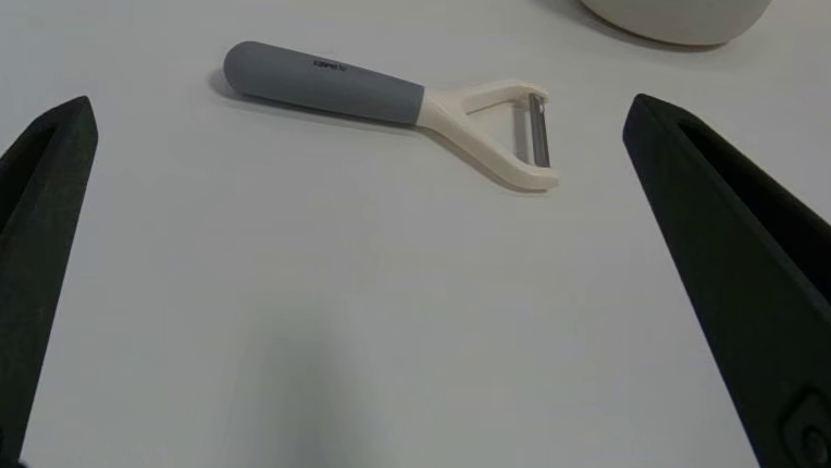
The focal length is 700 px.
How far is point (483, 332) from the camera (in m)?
0.227
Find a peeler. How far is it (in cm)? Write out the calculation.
Position in the image: (275, 73)
Opposite edges: (250, 41), (547, 143)
Size in the image = sqrt((547 - 250)^2 + (143 - 41)^2) = 314 px
Actual size: about 13.5 cm
Distance = focal length * actual size / size in the image = 700 * 13.5 / 314 = 30.1 cm
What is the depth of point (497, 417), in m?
0.205
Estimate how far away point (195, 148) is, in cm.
28.1
